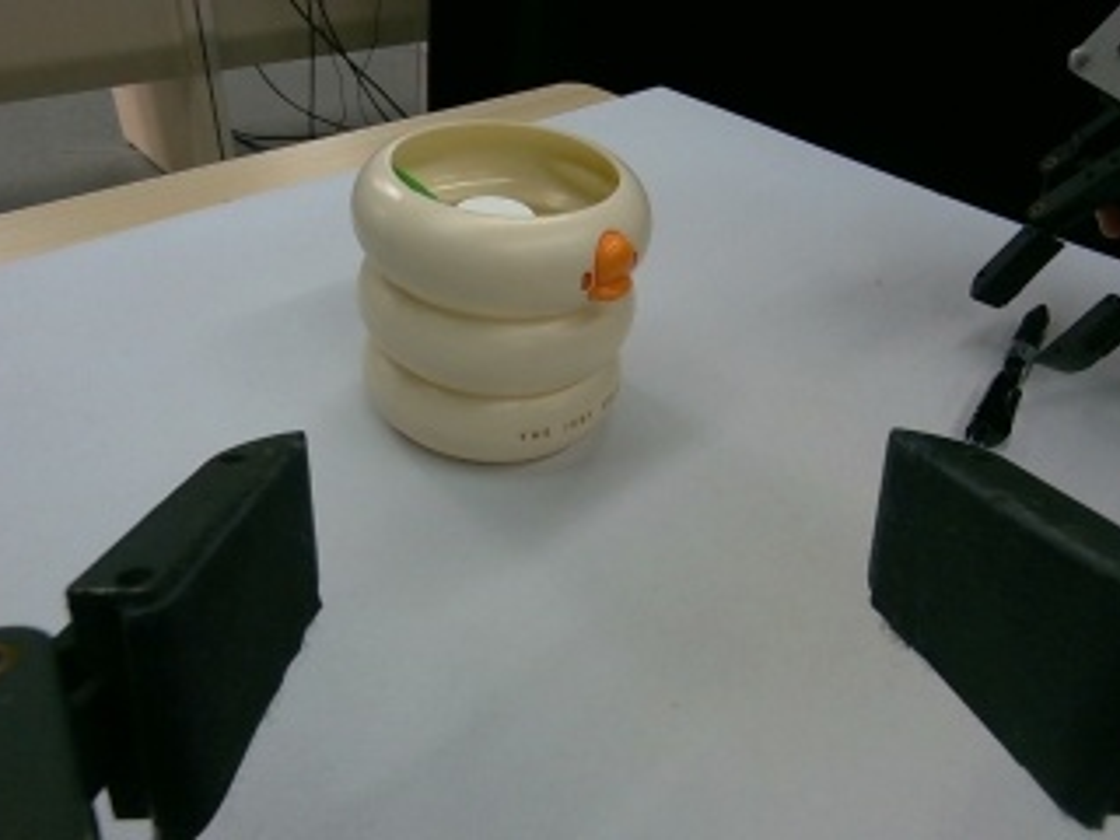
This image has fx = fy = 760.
how far away is the pen at pixel (x=992, y=425) from the camera in this shot
I need it in cm. Round it. Digits only.
Answer:
32
Tell me the width of the cream holder at pixel (x=495, y=288) in the real world. I need it in cm. Round it. Digits only.
Answer:
9
Camera-to-cream holder at pixel (x=495, y=288) range? I need it in cm. Round it. Digits only.
Answer:
23
How far apart are the pen at pixel (x=992, y=425) and the cream holder at pixel (x=495, y=288) in real space, point to point? I need it in cm. Round it. Digits only.
Answer:
23
